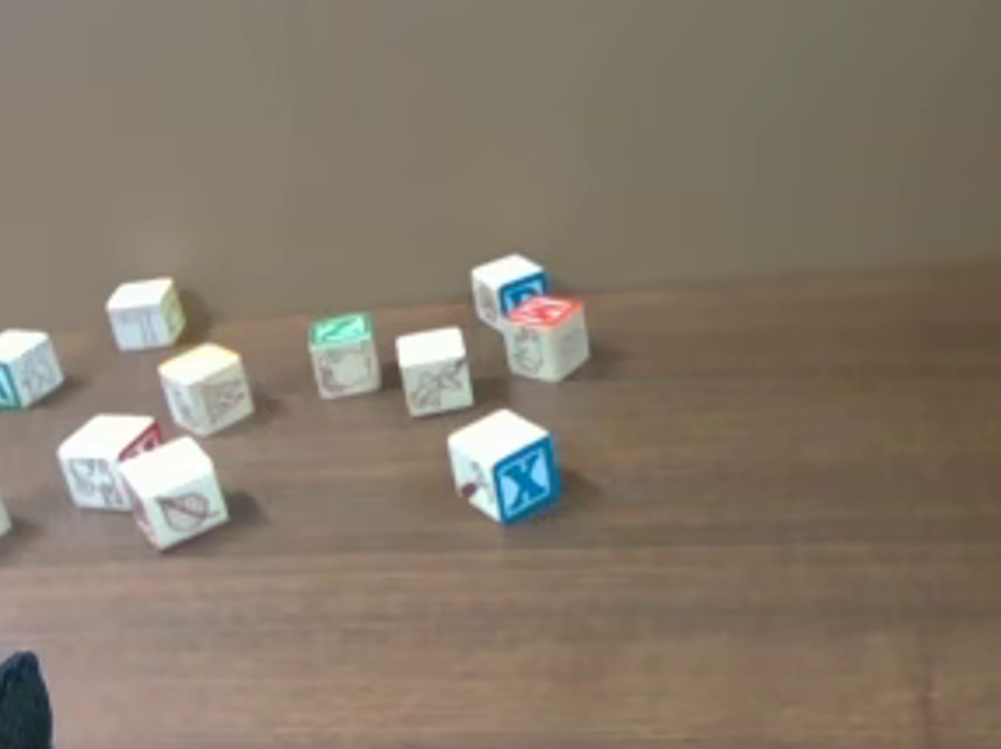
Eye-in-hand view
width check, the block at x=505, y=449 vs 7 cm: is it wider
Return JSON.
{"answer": false}
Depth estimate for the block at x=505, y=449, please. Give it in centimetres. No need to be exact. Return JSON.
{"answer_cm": 45}
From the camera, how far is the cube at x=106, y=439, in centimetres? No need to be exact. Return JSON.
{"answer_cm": 49}
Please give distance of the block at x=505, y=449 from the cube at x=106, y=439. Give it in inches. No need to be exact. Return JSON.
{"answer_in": 7}
